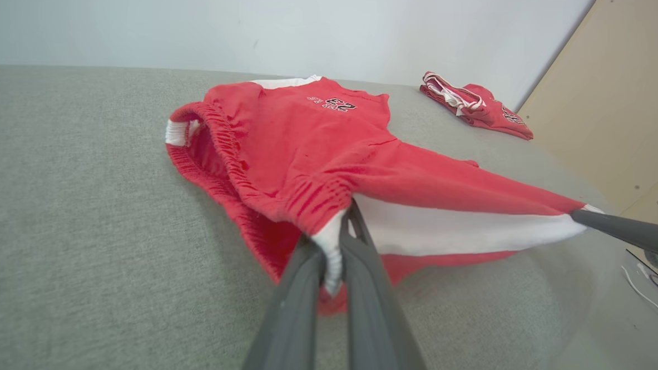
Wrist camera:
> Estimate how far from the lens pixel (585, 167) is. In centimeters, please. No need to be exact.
about 99 centimeters
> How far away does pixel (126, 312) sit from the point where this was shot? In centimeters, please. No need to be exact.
about 13 centimeters
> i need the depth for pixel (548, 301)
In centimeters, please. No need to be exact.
about 24 centimeters
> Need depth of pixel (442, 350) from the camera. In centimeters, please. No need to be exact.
about 17 centimeters
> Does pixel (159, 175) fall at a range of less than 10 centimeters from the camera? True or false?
false
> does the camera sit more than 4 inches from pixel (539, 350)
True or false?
true
